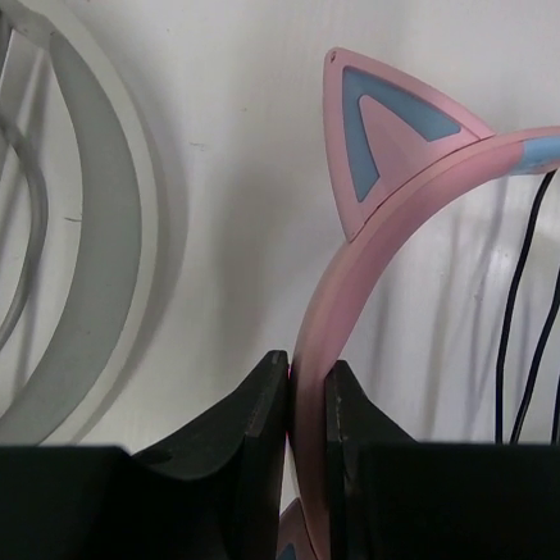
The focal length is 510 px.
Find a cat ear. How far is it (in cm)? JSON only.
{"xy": [391, 124], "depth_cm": 13.6}
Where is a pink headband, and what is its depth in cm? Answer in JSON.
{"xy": [408, 150], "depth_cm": 13.6}
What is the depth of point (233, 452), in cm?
7.8
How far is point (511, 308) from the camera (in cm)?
21.4
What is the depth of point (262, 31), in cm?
20.8
